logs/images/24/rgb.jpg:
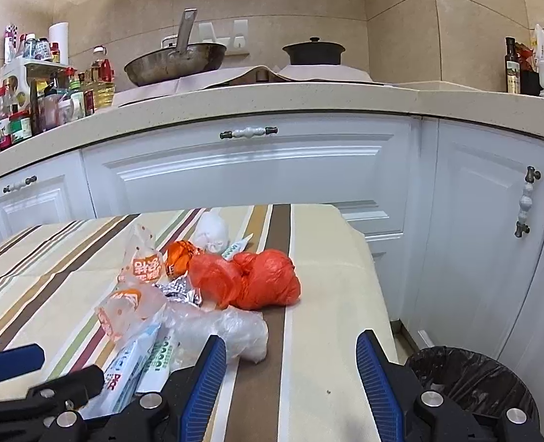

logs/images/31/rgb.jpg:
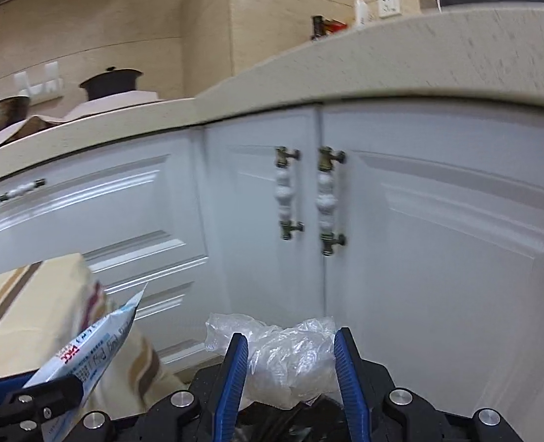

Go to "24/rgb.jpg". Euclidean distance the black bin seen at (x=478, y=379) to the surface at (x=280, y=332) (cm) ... 43.9
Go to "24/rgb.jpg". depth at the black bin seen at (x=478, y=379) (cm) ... 38.9
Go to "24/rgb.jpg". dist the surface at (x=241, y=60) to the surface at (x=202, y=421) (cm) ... 122.8
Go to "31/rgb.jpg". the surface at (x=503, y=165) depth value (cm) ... 16.1
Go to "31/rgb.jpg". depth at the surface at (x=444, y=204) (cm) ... 21.6
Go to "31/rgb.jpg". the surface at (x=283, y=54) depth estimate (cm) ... 30.5
